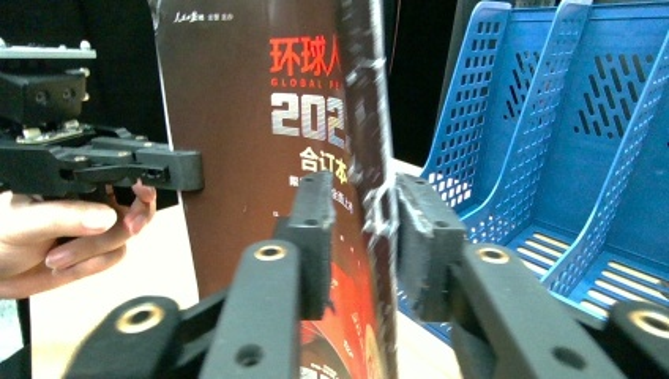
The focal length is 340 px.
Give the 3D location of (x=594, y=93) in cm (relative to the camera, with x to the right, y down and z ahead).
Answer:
(28.5, -10.4, 37.3)

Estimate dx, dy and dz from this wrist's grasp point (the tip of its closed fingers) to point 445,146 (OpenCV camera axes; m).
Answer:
(0.126, -0.058, 0.300)

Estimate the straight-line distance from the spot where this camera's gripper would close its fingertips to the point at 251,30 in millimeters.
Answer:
118

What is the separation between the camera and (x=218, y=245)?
0.730 feet

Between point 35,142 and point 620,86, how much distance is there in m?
0.51

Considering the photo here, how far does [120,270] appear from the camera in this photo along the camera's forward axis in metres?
0.38

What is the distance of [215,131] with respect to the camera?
202mm

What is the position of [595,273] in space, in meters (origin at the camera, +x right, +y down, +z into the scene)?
(0.280, 0.090, 0.363)

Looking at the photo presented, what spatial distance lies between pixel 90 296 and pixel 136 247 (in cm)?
8.6

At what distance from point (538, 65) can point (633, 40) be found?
0.11m

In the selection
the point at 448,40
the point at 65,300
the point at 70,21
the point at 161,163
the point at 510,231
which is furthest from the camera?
the point at 448,40

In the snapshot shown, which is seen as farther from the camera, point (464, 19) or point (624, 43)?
point (464, 19)

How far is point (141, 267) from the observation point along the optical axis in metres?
0.39

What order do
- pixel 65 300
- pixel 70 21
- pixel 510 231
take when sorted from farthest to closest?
pixel 70 21 → pixel 510 231 → pixel 65 300

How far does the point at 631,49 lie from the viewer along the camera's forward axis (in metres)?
0.34

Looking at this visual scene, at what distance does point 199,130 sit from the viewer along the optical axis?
0.21 metres

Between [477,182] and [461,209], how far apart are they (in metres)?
0.05

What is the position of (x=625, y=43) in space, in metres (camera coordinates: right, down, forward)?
(0.294, -0.147, 0.344)

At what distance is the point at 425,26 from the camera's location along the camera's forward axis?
1.41 meters

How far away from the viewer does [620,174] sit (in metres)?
0.31

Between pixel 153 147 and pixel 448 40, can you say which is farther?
pixel 448 40

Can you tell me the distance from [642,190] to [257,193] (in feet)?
1.33

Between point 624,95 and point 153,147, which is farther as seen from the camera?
point 624,95

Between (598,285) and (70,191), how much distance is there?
470mm

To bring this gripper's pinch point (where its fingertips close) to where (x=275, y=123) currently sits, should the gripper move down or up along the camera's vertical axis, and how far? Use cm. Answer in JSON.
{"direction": "up", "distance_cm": 4.1}

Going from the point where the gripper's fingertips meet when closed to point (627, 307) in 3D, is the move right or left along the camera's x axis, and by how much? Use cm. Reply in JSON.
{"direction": "right", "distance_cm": 4.0}

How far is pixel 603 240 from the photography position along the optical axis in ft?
1.26
